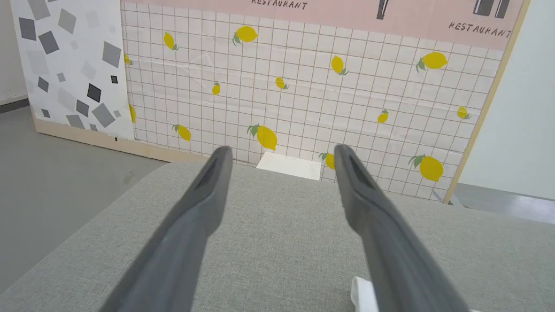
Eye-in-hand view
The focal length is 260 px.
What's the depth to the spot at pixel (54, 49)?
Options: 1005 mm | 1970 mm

1005 mm

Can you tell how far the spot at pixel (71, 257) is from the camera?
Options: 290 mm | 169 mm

290 mm

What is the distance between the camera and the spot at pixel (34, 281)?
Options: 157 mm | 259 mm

259 mm

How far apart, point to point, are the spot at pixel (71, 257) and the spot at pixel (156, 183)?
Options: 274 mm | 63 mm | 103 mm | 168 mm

168 mm

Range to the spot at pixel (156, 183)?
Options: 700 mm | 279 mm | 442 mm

442 mm

